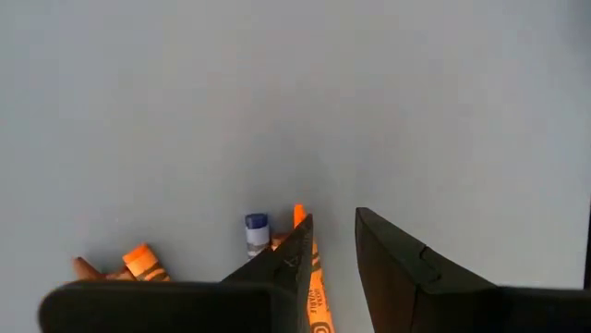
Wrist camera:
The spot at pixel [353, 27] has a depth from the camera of 11.2cm.
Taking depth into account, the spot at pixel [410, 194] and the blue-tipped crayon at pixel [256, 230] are 6.2cm apart.
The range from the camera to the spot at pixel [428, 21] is 11.5cm.
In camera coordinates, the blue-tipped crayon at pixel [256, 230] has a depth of 10.5cm.
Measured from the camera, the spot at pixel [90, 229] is 10.4cm away.
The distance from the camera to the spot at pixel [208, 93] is 10.6cm.
